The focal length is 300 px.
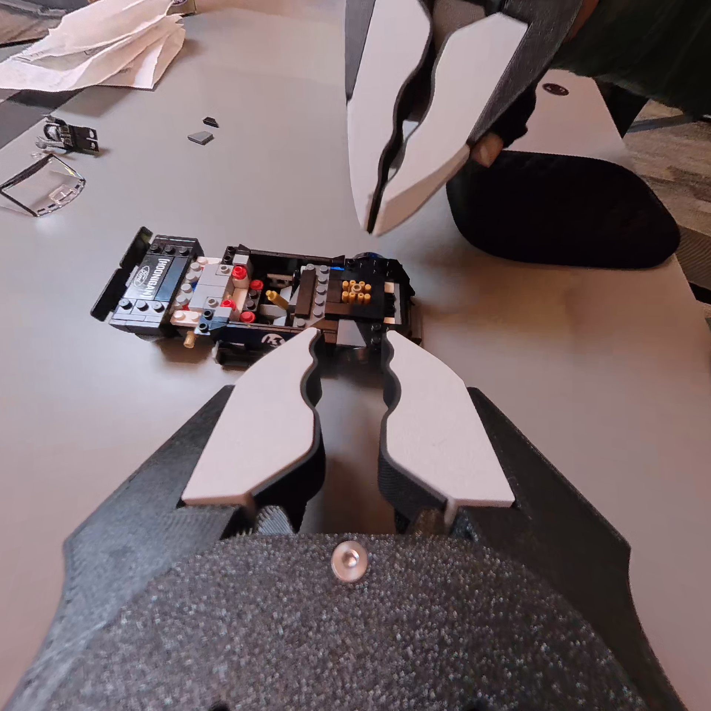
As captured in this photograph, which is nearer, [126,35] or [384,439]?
[384,439]

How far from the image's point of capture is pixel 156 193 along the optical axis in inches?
9.19

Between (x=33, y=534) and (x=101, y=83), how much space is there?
40.8cm

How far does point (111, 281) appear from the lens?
6.00 inches

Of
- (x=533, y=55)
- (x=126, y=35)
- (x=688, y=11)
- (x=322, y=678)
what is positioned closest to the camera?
(x=322, y=678)

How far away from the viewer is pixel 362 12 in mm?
126

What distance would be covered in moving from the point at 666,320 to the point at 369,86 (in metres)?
0.25

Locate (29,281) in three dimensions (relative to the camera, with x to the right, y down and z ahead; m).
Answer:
(-0.202, -0.046, 0.185)

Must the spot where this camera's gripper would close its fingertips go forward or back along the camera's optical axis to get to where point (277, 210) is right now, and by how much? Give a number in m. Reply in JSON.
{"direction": "forward", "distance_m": 0.093}

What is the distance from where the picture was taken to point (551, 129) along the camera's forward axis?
340 mm

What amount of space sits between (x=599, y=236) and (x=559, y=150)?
16.3cm

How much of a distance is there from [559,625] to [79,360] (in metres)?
0.22

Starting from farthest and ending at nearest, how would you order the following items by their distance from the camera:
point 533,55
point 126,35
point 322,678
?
point 126,35 → point 533,55 → point 322,678

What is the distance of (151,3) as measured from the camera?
30.6 cm

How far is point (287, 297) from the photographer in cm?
18.8

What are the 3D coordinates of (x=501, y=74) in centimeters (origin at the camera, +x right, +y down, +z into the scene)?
(5.8, -11.1, 11.8)

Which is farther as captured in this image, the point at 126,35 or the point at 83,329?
the point at 126,35

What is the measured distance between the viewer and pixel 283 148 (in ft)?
0.91

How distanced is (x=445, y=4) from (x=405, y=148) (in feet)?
0.20

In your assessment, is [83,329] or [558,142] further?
[558,142]

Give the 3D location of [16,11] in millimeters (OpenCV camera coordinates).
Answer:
(-354, -359, 311)

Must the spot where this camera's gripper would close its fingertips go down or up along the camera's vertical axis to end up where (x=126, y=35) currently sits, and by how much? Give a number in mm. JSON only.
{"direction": "up", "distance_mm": 305}

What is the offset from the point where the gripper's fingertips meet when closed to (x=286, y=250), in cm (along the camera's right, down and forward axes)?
(-4.9, -6.7, 7.3)

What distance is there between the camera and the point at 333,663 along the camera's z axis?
0.04 metres

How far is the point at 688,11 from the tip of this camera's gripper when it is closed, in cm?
26.2

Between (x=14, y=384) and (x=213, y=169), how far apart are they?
0.683ft

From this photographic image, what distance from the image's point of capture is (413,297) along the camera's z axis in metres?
0.21
